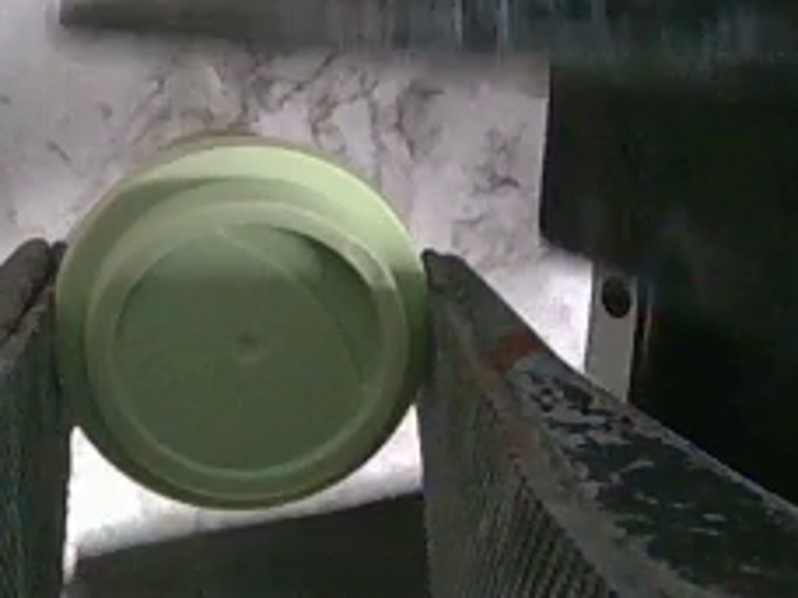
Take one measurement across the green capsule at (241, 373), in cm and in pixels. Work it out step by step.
Physical size ~ 3.5 cm
Edges: (241, 138), (241, 508)
Apparent size = 508 - 138 = 370 px
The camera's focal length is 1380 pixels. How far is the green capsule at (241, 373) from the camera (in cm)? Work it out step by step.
Depth = focal length * physical size / apparent size = 1380 * 3.5 / 370 = 13.1 cm
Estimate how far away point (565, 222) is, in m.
0.202
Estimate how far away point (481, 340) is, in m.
0.113
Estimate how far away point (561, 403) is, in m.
0.100
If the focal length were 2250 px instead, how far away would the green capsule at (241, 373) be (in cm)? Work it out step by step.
Depth = focal length * physical size / apparent size = 2250 * 3.5 / 370 = 21.3 cm
